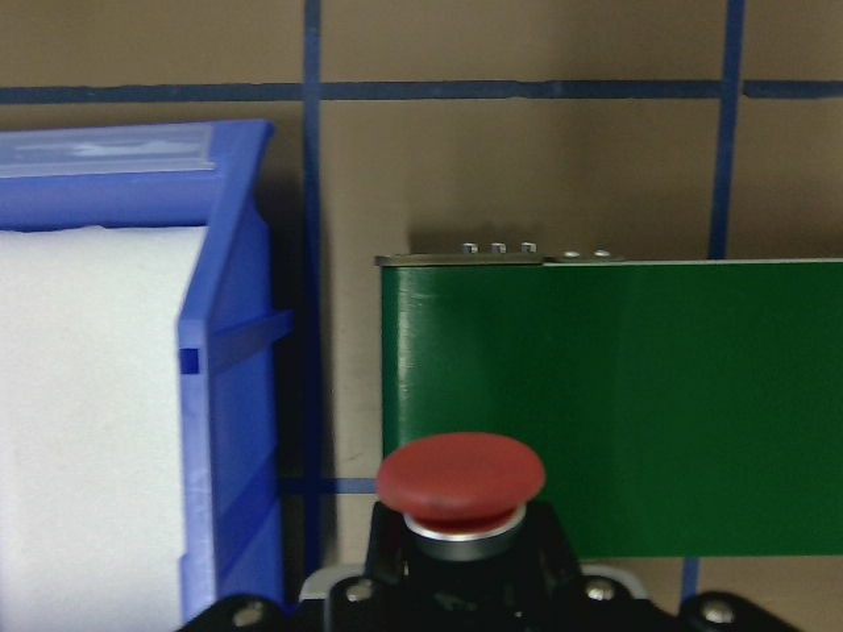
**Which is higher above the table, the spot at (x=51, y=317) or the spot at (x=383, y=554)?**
The spot at (x=383, y=554)

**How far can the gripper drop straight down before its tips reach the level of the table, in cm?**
21.6 cm

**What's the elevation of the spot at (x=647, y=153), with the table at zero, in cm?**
0.0 cm

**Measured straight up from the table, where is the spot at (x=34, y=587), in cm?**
3.4 cm

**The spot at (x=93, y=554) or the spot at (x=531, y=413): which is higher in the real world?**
The spot at (x=531, y=413)

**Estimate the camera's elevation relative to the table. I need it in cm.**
36.8 cm

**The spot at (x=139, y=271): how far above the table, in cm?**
3.1 cm

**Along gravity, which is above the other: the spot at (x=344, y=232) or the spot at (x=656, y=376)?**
The spot at (x=656, y=376)

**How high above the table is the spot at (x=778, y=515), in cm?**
6.8 cm

